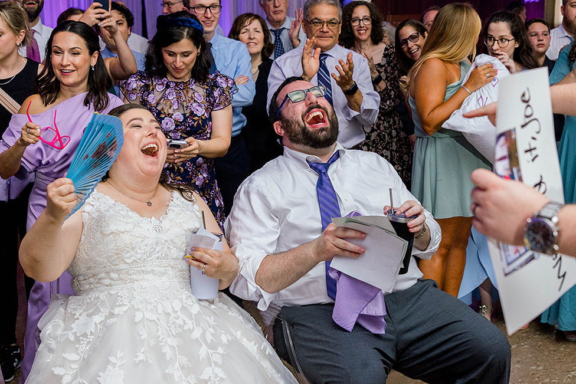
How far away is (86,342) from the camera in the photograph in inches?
76.4

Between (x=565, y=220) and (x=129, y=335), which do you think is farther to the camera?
(x=129, y=335)

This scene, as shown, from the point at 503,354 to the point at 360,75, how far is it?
2.28 meters

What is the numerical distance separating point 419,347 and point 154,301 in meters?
0.84

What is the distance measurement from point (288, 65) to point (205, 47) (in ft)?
2.80

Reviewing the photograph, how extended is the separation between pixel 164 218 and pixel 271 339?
0.59 m

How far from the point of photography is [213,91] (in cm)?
321

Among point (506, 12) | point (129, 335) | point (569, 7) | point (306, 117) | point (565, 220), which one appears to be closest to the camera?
point (565, 220)

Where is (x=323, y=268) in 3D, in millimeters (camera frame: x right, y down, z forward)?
(117, 251, 2339)

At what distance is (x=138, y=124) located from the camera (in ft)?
7.28

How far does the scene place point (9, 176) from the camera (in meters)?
2.86

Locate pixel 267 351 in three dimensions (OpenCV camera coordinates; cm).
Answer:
(-6, 47, 209)

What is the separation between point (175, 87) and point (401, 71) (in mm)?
1767

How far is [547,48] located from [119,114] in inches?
150

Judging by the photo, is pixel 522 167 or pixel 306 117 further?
pixel 306 117

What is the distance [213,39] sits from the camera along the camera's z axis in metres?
4.06

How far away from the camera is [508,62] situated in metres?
3.78

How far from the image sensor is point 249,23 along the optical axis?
15.2ft

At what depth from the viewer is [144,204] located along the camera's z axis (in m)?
2.22

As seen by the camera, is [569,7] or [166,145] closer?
[166,145]

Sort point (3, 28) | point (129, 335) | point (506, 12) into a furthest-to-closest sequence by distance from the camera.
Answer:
point (506, 12)
point (3, 28)
point (129, 335)

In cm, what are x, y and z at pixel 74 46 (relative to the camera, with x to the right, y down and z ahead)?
(-87, -59, 291)

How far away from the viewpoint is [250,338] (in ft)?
6.90
